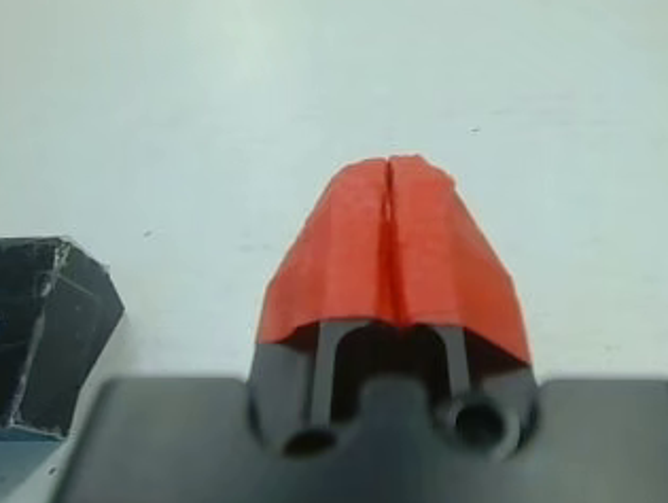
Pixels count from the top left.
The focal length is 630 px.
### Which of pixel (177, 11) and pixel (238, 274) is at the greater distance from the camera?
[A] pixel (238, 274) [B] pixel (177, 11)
[B]

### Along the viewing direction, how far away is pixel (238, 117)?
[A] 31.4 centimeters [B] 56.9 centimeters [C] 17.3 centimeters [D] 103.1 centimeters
[A]

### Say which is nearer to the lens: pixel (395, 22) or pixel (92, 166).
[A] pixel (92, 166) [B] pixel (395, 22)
[A]

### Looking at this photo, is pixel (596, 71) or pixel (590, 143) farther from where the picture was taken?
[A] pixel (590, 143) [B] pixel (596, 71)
[B]

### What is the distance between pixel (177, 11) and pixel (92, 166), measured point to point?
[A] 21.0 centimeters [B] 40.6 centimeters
[A]

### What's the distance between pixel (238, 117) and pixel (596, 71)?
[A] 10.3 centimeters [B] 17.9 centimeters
[B]

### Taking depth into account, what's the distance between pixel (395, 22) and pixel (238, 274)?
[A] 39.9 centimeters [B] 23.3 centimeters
[B]

